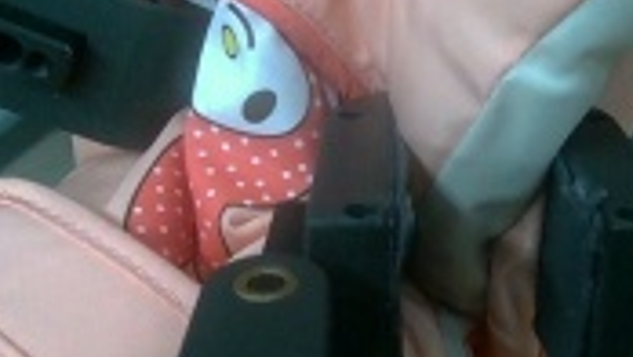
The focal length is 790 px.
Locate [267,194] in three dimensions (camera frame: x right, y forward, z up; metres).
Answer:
(-0.006, 0.097, -0.002)

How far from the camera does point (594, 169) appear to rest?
0.079 metres

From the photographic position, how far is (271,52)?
0.095 meters

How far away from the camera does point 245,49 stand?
0.096 meters

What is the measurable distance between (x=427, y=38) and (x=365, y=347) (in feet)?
0.111

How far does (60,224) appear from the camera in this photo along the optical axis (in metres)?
0.095

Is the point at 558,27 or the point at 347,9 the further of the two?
the point at 347,9

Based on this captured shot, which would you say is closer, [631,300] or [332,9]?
[631,300]

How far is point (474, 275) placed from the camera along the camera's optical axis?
0.307ft

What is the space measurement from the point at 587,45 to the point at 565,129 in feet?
0.035

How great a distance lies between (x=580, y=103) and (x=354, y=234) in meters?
0.030

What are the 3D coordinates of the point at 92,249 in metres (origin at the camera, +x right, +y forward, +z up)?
(-0.025, 0.092, -0.008)

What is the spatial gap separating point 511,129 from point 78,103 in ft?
0.169

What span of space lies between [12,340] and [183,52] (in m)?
0.038

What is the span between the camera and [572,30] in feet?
0.246

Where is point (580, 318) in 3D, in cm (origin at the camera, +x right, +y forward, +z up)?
(2.6, 7.6, -1.4)

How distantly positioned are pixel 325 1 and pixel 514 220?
1.38 inches

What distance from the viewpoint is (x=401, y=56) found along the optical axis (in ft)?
0.293

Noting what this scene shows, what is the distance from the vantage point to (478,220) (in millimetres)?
90

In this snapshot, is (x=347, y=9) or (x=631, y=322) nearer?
(x=631, y=322)

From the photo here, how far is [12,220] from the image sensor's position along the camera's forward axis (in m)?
0.096
